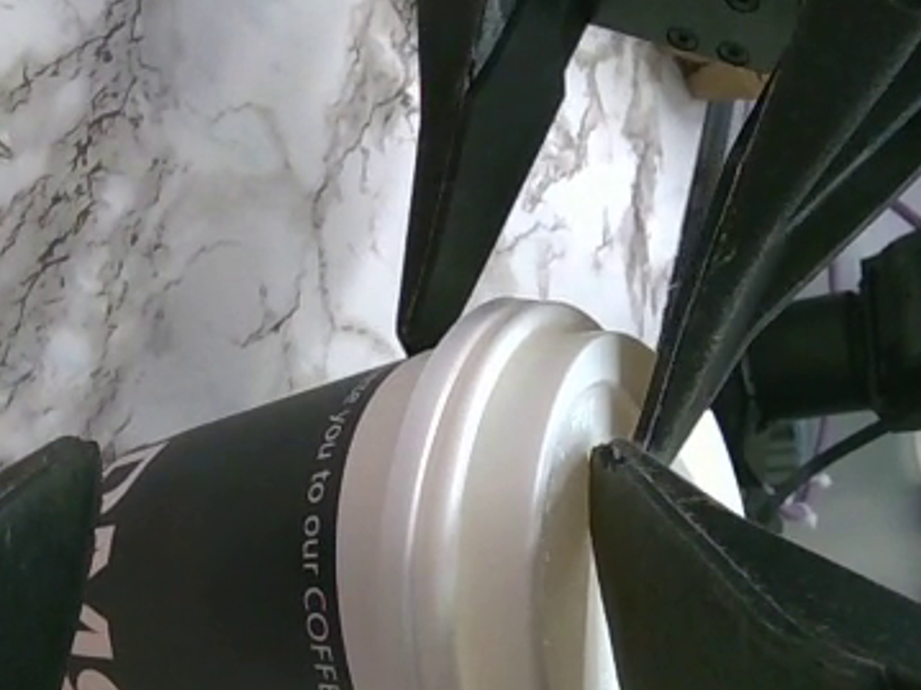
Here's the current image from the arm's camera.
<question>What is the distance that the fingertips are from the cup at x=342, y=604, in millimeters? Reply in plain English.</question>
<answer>From the end effector fingertips to the cup at x=342, y=604 it is 23 mm.</answer>
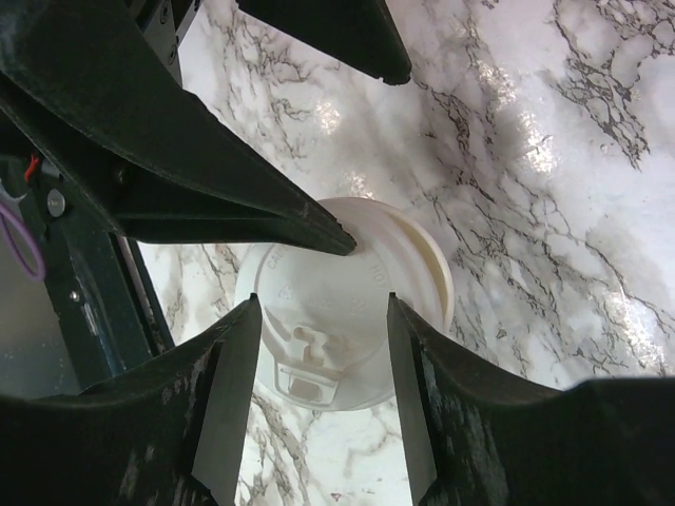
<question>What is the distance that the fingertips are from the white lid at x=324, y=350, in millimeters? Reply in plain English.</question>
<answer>From the end effector fingertips to the white lid at x=324, y=350 it is 24 mm.</answer>
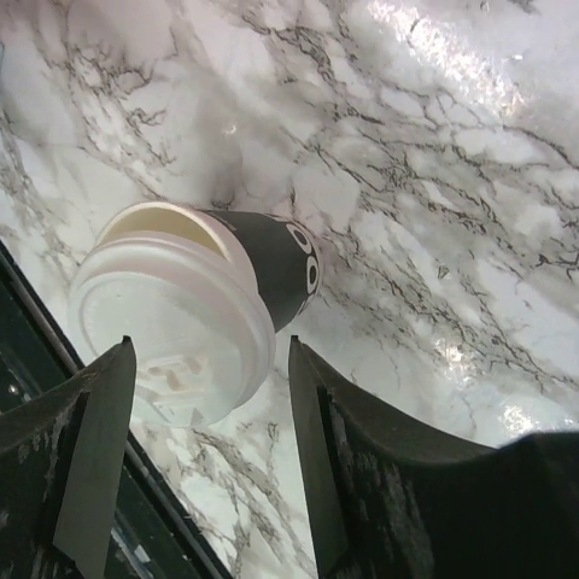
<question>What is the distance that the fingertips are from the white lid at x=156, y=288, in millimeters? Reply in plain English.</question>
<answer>From the end effector fingertips to the white lid at x=156, y=288 it is 37 mm.</answer>
